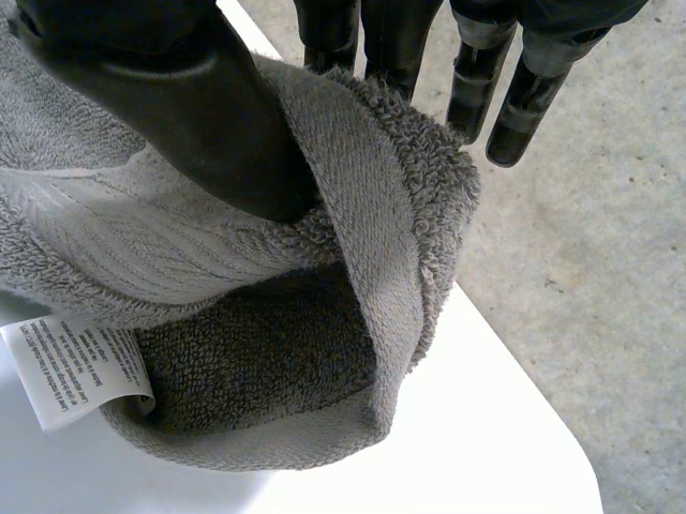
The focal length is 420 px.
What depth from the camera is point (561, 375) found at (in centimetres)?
60.1

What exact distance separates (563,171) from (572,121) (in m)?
0.066

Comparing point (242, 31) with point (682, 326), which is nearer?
point (682, 326)

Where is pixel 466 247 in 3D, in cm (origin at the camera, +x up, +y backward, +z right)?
(0.8, -63.2, 19.1)

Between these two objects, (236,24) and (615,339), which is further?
(236,24)

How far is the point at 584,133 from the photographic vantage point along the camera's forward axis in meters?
0.546

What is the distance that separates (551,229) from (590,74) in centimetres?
20.4

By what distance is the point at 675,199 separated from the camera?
0.515 metres

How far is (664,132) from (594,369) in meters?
0.321

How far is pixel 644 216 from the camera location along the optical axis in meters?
0.532

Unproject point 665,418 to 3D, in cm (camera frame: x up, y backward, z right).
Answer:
(-21.8, -55.2, 43.0)

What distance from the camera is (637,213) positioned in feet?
1.754

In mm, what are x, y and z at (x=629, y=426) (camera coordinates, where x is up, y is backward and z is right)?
(-237, -572, 397)

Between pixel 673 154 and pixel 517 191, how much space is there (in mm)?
181

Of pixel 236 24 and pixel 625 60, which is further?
pixel 236 24

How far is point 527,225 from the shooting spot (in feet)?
1.943

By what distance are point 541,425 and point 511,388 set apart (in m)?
0.060

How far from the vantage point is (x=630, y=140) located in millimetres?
527

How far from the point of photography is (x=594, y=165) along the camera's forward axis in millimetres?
547

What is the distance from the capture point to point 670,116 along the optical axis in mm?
506

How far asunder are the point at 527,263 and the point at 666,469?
0.324m
